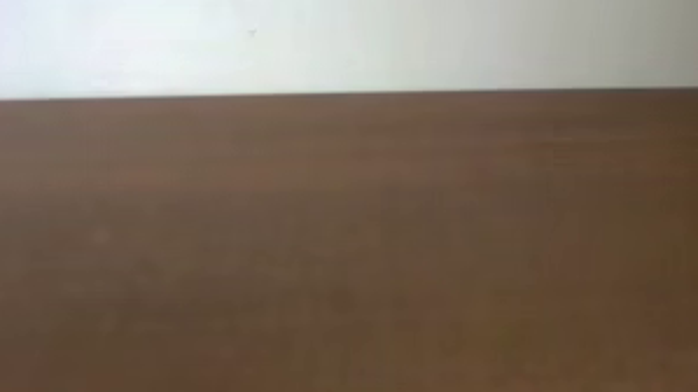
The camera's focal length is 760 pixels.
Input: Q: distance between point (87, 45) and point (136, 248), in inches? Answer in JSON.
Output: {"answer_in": 9.3}
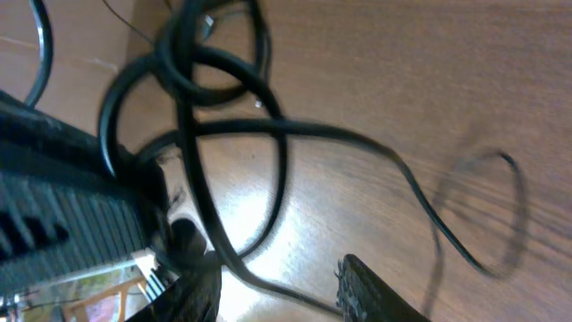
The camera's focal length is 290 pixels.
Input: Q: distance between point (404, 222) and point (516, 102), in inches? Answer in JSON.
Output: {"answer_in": 5.0}
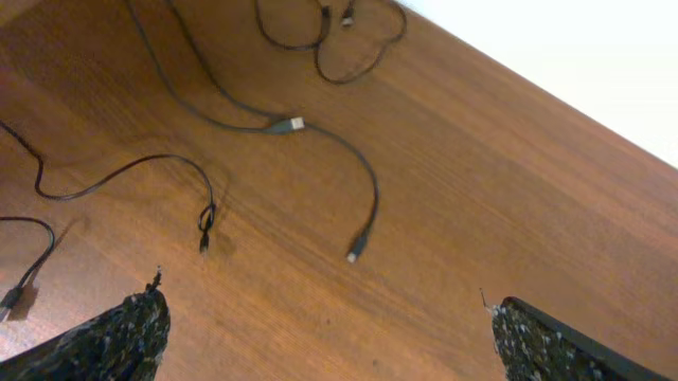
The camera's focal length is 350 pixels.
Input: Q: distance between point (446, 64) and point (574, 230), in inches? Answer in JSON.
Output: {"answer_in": 11.4}
